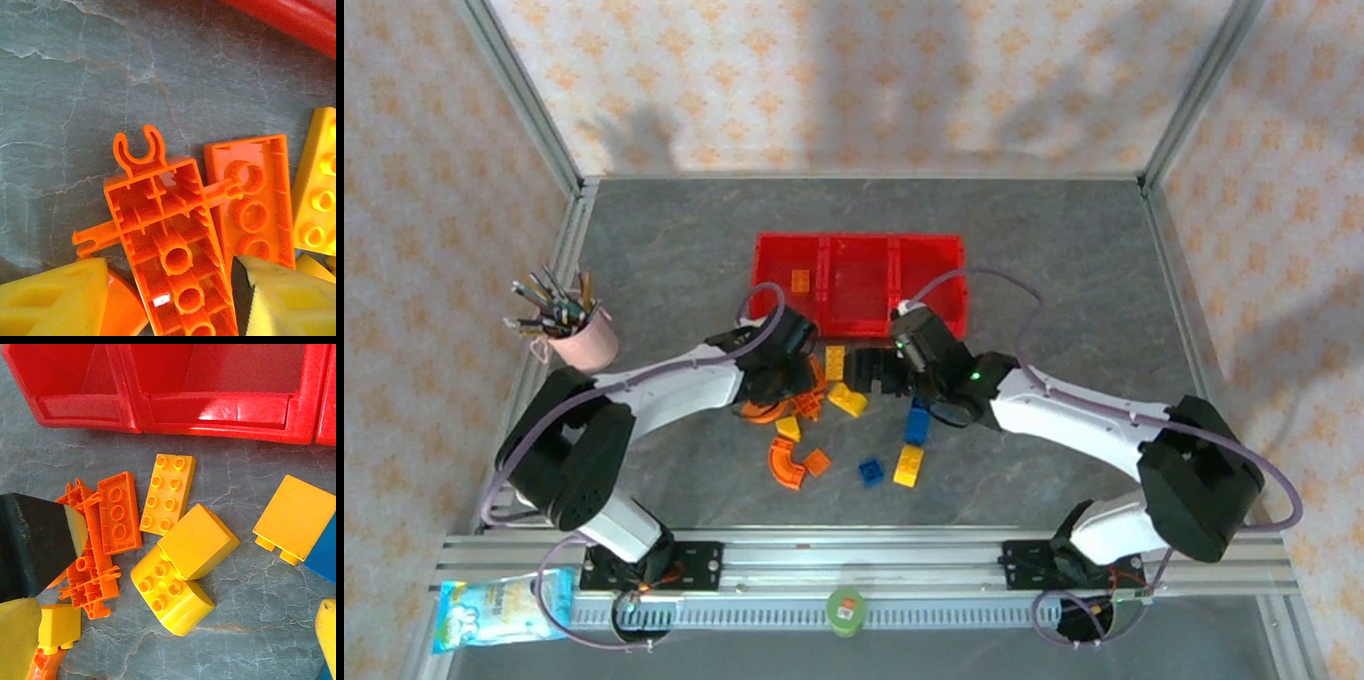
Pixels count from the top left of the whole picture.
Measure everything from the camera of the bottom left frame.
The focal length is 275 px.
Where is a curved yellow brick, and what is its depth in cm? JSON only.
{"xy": [172, 599], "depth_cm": 18.2}
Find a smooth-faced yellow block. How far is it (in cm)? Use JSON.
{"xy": [196, 540], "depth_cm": 17.0}
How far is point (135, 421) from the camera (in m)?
0.204
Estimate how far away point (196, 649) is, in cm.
18.9
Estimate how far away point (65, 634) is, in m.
0.216
